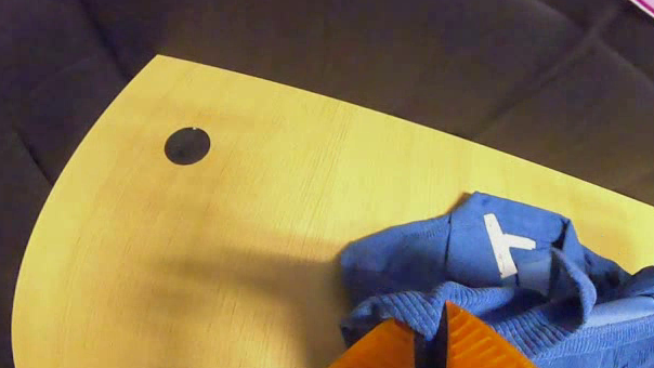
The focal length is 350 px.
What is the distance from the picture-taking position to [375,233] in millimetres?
370

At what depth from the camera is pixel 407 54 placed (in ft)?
1.111

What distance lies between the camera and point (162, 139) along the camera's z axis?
425 millimetres

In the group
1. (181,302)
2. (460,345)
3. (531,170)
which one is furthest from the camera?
(531,170)

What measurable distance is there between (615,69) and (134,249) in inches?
22.86

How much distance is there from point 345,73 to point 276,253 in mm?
248

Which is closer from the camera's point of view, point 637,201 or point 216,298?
point 216,298

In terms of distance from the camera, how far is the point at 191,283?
1.126 ft

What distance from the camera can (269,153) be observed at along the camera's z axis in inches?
16.88

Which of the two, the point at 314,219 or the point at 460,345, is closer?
the point at 460,345

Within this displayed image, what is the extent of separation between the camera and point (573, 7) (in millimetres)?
212

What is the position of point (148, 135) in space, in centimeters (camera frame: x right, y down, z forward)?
(-24.9, -7.1, 42.5)

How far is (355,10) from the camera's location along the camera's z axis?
0.985 ft

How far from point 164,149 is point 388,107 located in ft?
0.996

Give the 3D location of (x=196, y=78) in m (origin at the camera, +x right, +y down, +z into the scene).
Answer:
(-0.201, -0.169, 0.464)

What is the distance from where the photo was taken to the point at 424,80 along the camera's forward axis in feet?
1.210

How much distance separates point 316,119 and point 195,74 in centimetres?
20.6

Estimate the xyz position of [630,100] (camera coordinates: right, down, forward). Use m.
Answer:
(0.339, -0.116, 0.272)

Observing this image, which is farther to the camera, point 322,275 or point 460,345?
point 322,275

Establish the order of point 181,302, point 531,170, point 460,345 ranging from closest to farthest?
1. point 460,345
2. point 181,302
3. point 531,170

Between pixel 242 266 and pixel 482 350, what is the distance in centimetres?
30.3

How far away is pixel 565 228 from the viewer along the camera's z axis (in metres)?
0.392

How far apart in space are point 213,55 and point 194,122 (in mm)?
104
